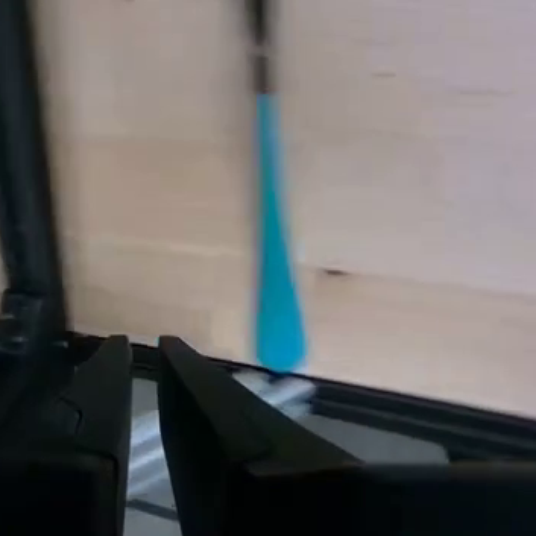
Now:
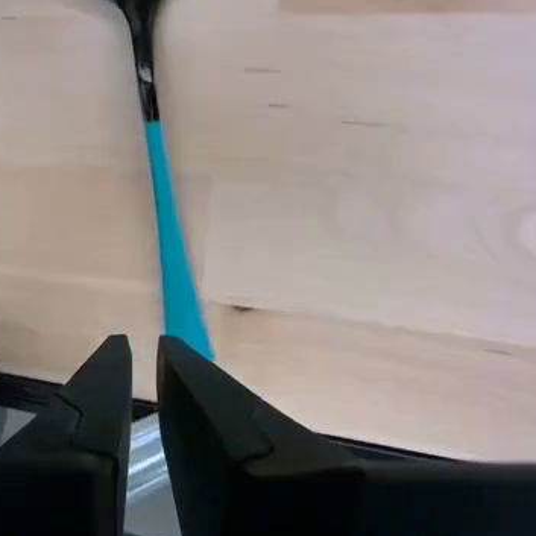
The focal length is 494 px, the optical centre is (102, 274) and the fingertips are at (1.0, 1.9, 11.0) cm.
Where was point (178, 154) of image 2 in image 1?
[284, 124]
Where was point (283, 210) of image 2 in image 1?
[383, 178]
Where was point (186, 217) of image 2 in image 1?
[288, 189]
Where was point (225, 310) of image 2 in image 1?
[319, 274]
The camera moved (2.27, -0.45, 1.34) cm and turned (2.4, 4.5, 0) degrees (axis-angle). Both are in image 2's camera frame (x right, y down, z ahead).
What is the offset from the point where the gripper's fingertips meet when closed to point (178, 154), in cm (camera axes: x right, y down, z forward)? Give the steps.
In image 1: (284, 124)
Lens distortion: small
Without the rotation = (284, 124) rotated by (-2.4, -4.5, 0) degrees = (239, 150)
Shift in x = 239 − 178 = 61 px
Pixels from centre = 239 − 102 = 137 px
Depth = (focal length × move right − pixels from centre × move ahead) / shift = (494 × 2.27 − 137 × 1.34) / 61 = (1121.38 − 183.58) / 61 = 937.8 / 61 = 15.4 cm
Right of the camera = (x − centre x) × depth / focal length = (178 − 102) × 15.4 / 494 = 2.4 cm
Down from the camera = (y − centre y) × depth / focal length = (154 − 274) × 15.4 / 494 = -3.7 cm
From the fingertips = (right, down, depth) − fingertips = (2.4, -3.7, 15.4) − (1.0, 1.9, 11.0) = (1.4, -5.6, 4.4) cm
Between the fingers? no
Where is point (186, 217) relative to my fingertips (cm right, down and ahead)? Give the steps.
In image 1: (288, 189)
Lens distortion: small
Without the rotation = (288, 189) rotated by (-2.4, -4.5, 0) degrees = (244, 212)
Shift in x = 244 − 186 = 58 px
Pixels from centre = 244 − 102 = 142 px
Depth = (focal length × move right − pixels from centre × move ahead) / shift = (494 × 2.27 − 142 × 1.34) / 58 = (1121.38 − 190.28) / 58 = 931.1 / 58 = 16.1 cm
Right of the camera = (x − centre x) × depth / focal length = (186 − 102) × 16.1 / 494 = 2.7 cm
Down from the camera = (y − centre y) × depth / focal length = (217 − 274) × 16.1 / 494 = -1.9 cm
From the fingertips = (right, down, depth) − fingertips = (2.7, -1.9, 16.1) − (1.0, 1.9, 11.0) = (1.7, -3.8, 5.1) cm
Between the fingers? no
